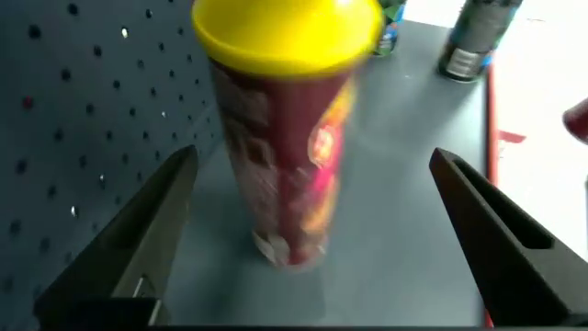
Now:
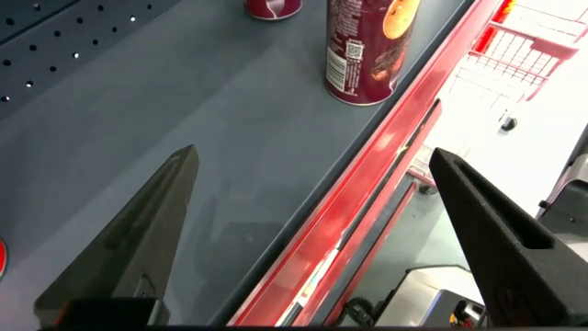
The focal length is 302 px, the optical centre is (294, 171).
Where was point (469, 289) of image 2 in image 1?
out of view
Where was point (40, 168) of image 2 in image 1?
out of view
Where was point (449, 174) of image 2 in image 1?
on the gripper
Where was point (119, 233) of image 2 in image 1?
on the gripper
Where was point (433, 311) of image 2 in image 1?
out of view
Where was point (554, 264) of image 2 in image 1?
on the gripper
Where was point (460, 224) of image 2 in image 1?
on the gripper
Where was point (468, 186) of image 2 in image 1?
on the gripper
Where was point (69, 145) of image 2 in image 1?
out of view
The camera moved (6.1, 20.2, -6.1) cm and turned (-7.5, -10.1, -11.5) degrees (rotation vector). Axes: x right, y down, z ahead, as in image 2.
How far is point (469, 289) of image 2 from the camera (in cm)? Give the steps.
Same point in image 1: out of view, so can't triangulate
Depth ≈ 85.5 cm
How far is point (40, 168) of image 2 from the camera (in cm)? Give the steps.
Same point in image 1: out of view, so can't triangulate
Depth ≈ 24.7 cm
